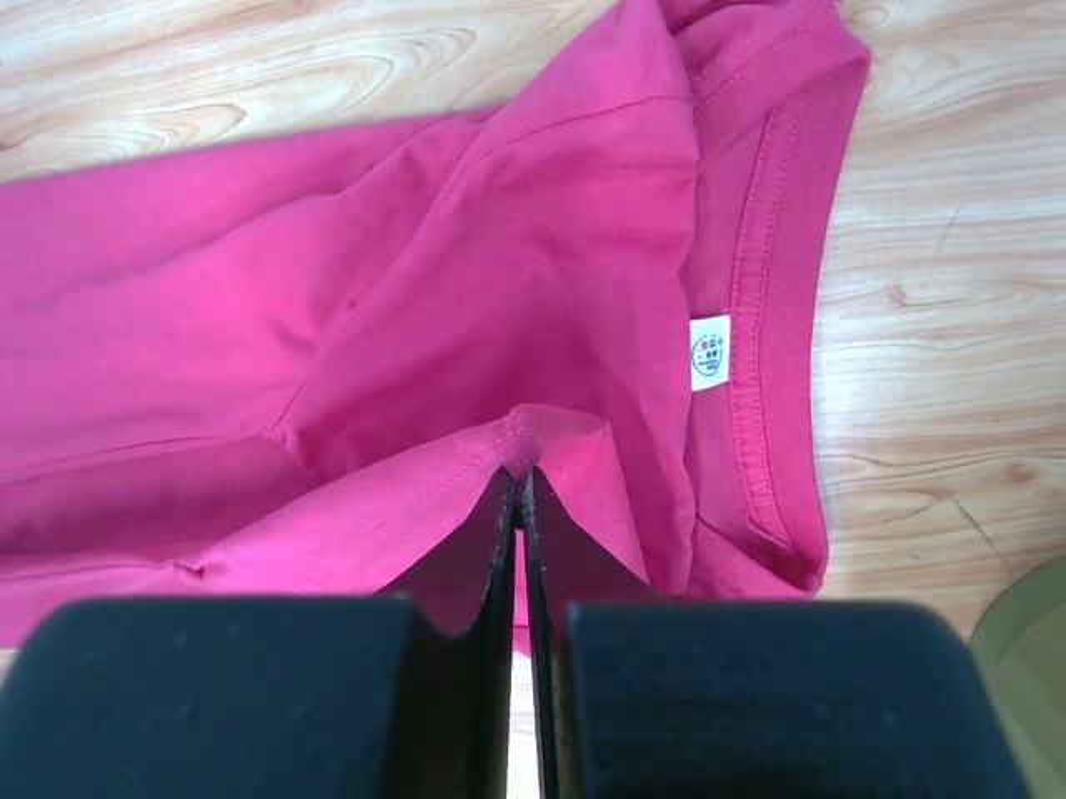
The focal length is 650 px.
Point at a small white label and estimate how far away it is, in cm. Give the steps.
Pixel: (708, 333)
Edges: (710, 318), (710, 387)
Size in pixels = 387 - 318 = 69 px
True size: about 2.5 cm
Depth = focal length * true size / size in pixels = 650 * 2.5 / 69 = 23.6 cm
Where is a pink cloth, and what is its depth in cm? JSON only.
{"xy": [278, 350], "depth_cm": 26.3}
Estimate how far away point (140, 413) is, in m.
0.28
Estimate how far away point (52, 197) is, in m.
0.26
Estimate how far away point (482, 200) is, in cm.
22.7
